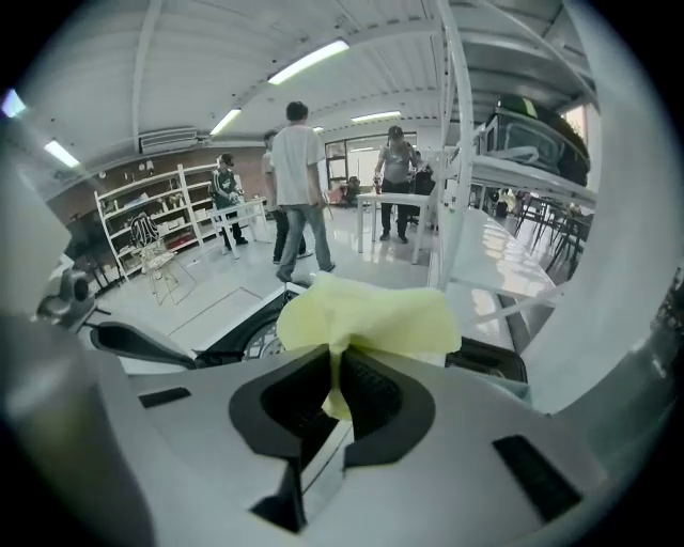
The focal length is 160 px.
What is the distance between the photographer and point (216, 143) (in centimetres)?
302.3

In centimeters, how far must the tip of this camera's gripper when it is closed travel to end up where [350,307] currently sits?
3.0

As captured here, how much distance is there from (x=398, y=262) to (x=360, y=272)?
20.48 inches

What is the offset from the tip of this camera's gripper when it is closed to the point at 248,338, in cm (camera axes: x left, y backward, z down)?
(13.4, -11.7, 6.0)

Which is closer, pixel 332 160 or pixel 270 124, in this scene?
pixel 270 124

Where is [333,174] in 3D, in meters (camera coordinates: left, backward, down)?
(0.126, -4.846, -3.011)

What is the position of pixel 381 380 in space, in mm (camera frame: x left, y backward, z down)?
(-20, -65, 54)

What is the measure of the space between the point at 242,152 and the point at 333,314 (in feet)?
18.67

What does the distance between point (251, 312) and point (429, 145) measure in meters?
5.56

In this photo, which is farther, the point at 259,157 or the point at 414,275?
the point at 259,157

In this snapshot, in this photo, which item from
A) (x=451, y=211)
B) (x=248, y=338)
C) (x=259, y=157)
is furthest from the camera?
(x=259, y=157)

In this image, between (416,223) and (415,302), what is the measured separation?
142.75 inches

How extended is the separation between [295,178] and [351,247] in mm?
1376

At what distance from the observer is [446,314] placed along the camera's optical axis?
10.2 centimetres

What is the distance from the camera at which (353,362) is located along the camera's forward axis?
8.5 cm

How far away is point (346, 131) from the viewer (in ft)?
14.06

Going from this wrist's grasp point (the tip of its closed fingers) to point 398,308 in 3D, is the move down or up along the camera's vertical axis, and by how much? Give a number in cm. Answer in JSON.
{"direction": "up", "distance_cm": 2.6}

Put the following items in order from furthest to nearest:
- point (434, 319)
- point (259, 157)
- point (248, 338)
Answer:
point (259, 157), point (248, 338), point (434, 319)

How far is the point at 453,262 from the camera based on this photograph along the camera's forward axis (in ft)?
1.55

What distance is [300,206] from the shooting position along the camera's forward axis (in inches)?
52.60

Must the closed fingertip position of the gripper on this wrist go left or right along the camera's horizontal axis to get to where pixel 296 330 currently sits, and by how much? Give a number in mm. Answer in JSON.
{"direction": "left", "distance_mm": 27}

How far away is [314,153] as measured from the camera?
1.12 meters

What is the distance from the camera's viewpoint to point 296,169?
1.17 m

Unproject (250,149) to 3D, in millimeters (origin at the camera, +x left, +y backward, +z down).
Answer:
(2644, -3890, -3576)

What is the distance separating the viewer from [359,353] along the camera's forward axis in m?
0.09

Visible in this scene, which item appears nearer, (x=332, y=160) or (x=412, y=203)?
(x=412, y=203)

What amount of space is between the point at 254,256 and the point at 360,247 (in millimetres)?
1617
